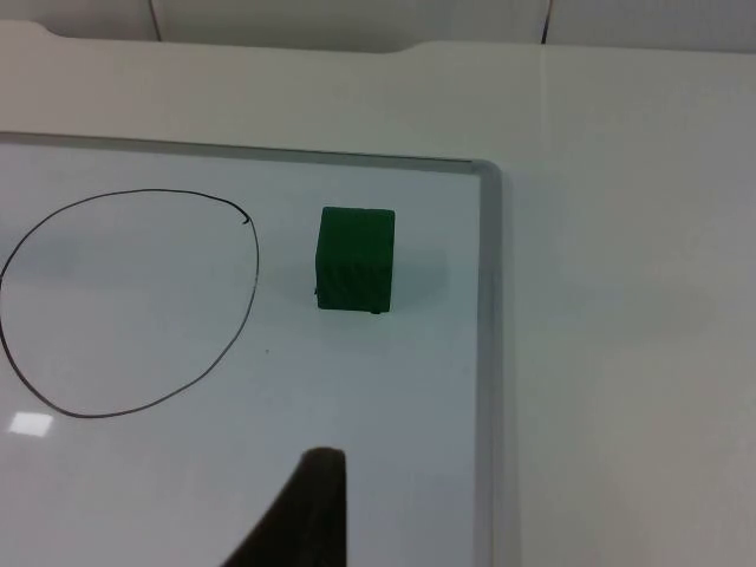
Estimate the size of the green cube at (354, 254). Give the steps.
True size ≈ 6.7 cm
Edge pixels: (352, 310), (357, 208)
Apparent size = √((357 − 352)² + (310 − 208)²) = 102 px
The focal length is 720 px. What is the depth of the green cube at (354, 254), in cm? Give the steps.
Distance = focal length × true size ÷ apparent size = 720 × 6.7 ÷ 102 = 47.3 cm
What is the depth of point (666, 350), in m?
0.468
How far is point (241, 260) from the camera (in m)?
0.519
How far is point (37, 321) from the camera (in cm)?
48.0
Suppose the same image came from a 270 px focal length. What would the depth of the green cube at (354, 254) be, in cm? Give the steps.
Distance = focal length × true size ÷ apparent size = 270 × 6.7 ÷ 102 = 17.7 cm
